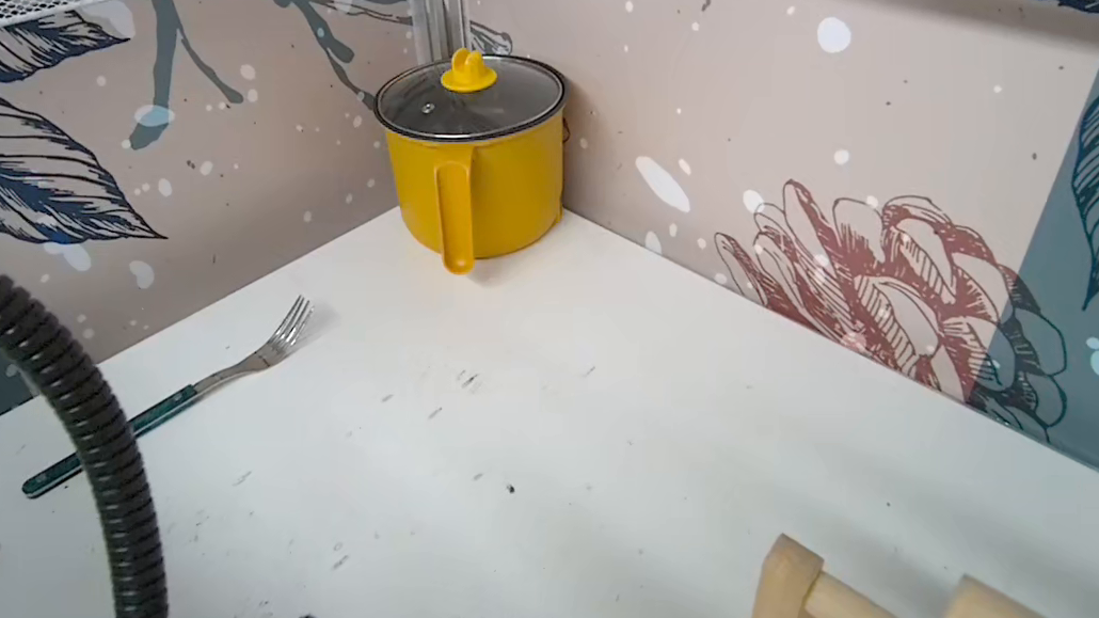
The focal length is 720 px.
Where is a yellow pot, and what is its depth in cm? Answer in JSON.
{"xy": [474, 116], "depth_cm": 59.3}
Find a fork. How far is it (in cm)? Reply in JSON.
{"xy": [282, 338], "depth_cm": 57.5}
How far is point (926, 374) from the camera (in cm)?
54.0
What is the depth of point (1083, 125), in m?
0.418
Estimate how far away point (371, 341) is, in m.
0.576
